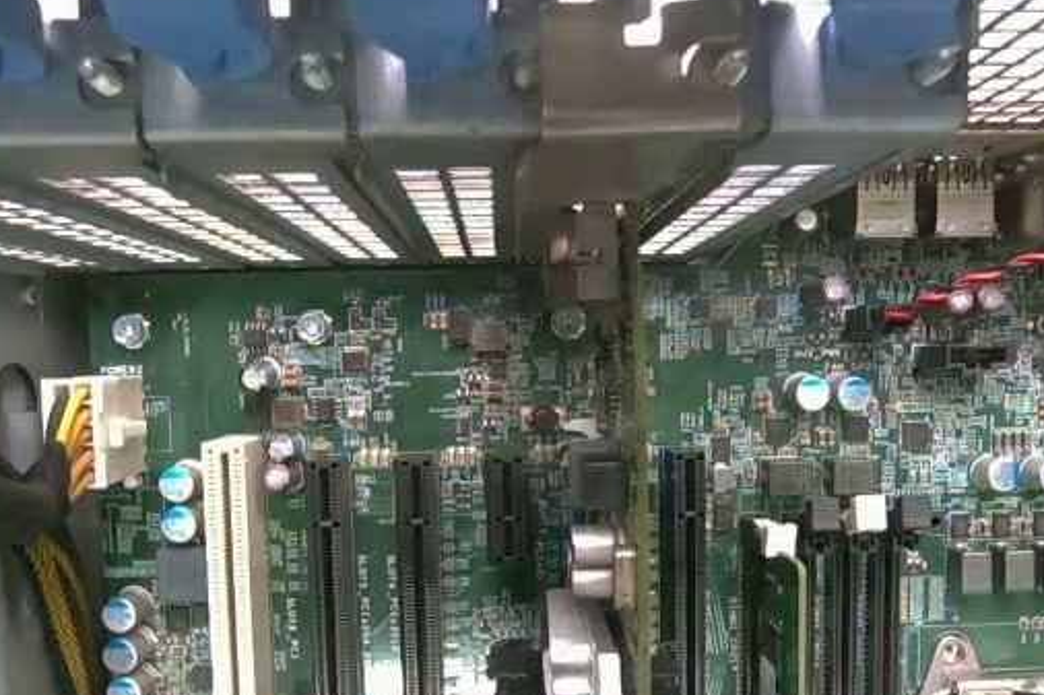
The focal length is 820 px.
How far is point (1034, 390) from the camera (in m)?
0.195
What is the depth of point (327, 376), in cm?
18.9
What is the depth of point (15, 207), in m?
0.107
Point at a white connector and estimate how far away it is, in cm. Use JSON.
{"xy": [114, 394], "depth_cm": 17.2}
